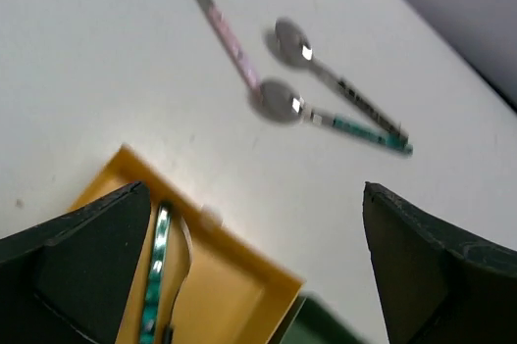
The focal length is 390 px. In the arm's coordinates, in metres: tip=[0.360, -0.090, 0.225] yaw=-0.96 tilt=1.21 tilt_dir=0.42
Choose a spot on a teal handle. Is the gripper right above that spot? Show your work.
Teal handle: at (344, 124)
Spot straight below the gripper: (159, 228)
Error right in the image ≈ 0.192 m
Error up in the image ≈ 0.119 m
Image right, in the arm's axes = (cos(yaw), sin(yaw)) = (cos(-0.96), sin(-0.96)) = (0.574, -0.819)
Image up, in the arm's axes = (-sin(yaw), cos(yaw)) = (0.819, 0.574)
Move = error right · image right + error up · image up = 0.192 · (0.574, -0.819) + 0.119 · (0.819, 0.574) = (0.208, -0.089) m
New position = tip + move = (0.360, -0.090) + (0.208, -0.089) = (0.568, -0.179) m
Distance to move = √(0.208² + (-0.089)²) = 0.226 m
Lined up (within 0.02 m)? 0.226 ≥ 0.02, so no
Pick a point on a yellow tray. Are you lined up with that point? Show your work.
Yellow tray: at (234, 298)
Spot straight below the gripper: (159, 228)
Error right in the image ≈ 0.073 m
Error up in the image ≈ -0.060 m
Image right, in the arm's axes = (cos(yaw), sin(yaw)) = (cos(-0.96), sin(-0.96)) = (0.574, -0.819)
Image up, in the arm's axes = (-sin(yaw), cos(yaw)) = (0.819, 0.574)
Move = error right · image right + error up · image up = 0.073 · (0.574, -0.819) + (-0.060) · (0.819, 0.574) = (-0.007, -0.094) m
New position = tip + move = (0.360, -0.090) + (-0.007, -0.094) = (0.353, -0.184) m
Distance to move = √((-0.007)² + (-0.094)²) = 0.094 m
Lined up (within 0.02 m)? 0.094 ≥ 0.02, so no
